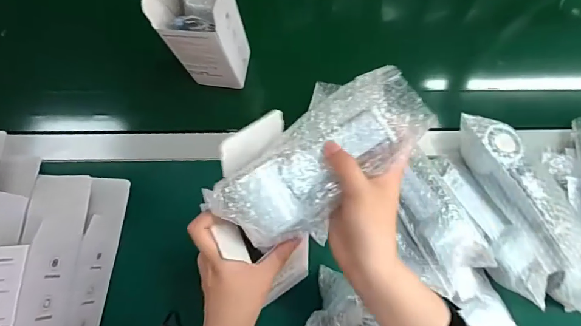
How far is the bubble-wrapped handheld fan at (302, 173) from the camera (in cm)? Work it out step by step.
Edges: (237, 226), (412, 86)
Real span ≈ 19.5 cm
Span in the image = √((412 − 237)² + (226 − 86)²) = 224 px
Focal length ≈ 370 px
Depth = focal length × real span ÷ span in the image = 370 × 19.5 ÷ 224 = 32.2 cm
